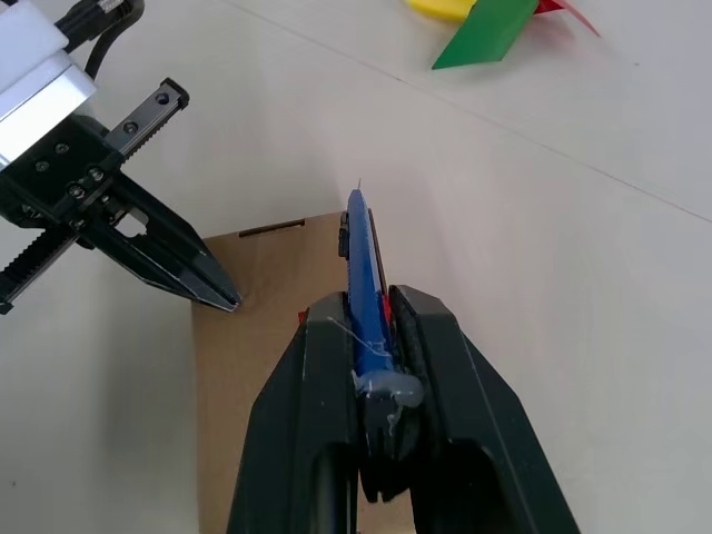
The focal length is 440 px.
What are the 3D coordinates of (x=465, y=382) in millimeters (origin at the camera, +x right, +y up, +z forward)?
(17, -16, 63)

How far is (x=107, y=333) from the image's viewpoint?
0.252 m

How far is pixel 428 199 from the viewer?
0.931 ft

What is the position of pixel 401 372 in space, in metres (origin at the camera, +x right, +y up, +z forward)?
(0.008, -0.016, 0.067)

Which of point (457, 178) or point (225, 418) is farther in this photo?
point (457, 178)

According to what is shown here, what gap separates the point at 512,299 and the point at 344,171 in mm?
137

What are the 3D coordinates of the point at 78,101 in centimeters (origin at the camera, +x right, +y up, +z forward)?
(-7.9, 4.8, 12.6)

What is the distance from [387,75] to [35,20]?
261mm

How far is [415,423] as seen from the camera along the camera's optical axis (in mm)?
61

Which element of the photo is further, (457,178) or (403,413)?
(457,178)

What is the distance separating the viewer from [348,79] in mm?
337

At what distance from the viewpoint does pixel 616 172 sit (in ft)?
0.935

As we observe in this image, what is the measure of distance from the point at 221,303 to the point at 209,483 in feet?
0.243

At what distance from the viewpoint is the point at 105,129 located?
0.168 metres

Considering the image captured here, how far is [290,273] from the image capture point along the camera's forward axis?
206mm

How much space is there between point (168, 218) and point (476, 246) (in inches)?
6.84

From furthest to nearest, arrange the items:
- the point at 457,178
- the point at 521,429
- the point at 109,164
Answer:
the point at 457,178
the point at 109,164
the point at 521,429

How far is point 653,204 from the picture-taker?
0.273 meters

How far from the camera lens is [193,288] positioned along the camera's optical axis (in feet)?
0.634

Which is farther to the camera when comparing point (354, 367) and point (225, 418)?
point (225, 418)

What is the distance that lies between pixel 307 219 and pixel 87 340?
0.494 feet

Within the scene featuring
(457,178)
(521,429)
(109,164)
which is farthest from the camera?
(457,178)

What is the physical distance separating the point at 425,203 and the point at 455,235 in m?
0.030
